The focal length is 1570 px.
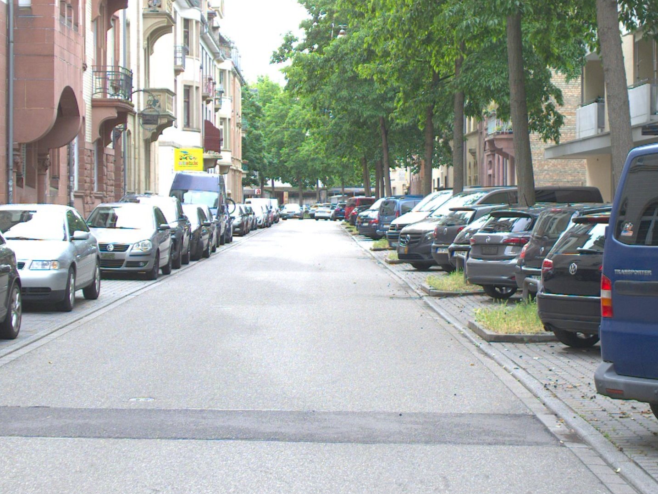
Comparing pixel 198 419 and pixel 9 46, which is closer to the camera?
pixel 198 419

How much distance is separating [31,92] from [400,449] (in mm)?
24528

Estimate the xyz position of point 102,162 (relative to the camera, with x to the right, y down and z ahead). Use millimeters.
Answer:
(-6490, -2397, 44850)

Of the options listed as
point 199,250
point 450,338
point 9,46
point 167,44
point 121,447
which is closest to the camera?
point 121,447

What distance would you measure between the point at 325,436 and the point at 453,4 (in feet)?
69.5

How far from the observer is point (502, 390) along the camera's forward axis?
1294 centimetres

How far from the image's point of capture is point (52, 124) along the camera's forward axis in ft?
108

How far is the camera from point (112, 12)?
45992mm

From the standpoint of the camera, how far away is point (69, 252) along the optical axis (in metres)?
20.9

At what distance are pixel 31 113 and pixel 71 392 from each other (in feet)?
70.5

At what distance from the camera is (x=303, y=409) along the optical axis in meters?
11.7

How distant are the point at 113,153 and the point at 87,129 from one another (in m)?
11.3

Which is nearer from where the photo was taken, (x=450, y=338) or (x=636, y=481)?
(x=636, y=481)

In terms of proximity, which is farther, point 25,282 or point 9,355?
point 25,282

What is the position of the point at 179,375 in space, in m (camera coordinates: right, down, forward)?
(-1.31, 1.11, 13.69)

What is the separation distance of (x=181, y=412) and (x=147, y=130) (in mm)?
45216

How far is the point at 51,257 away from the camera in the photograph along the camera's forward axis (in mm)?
20727

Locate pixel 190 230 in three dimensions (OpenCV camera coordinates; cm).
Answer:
(-314, -37, 3554)

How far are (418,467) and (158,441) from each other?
1804 mm

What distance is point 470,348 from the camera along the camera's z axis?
54.7 feet

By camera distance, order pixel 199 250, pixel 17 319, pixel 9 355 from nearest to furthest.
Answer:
pixel 9 355
pixel 17 319
pixel 199 250

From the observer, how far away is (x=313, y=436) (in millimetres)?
10331

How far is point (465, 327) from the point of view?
1960 centimetres
